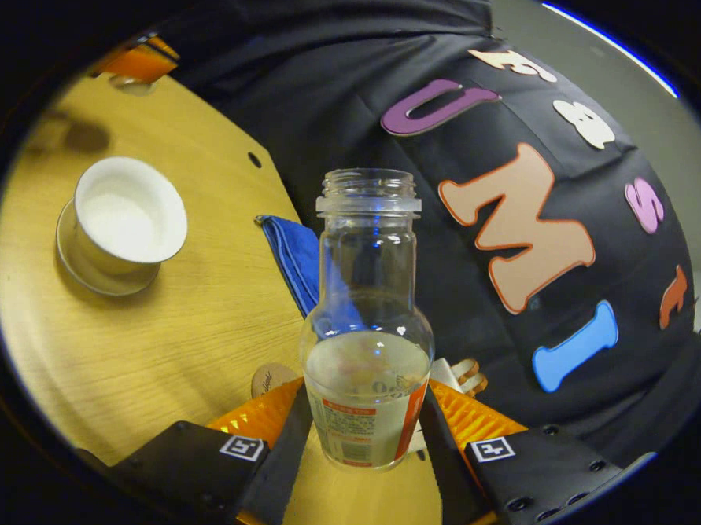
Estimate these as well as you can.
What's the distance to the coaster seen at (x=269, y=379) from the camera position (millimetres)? About 222 millimetres.
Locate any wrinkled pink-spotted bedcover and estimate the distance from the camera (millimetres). Not visible.
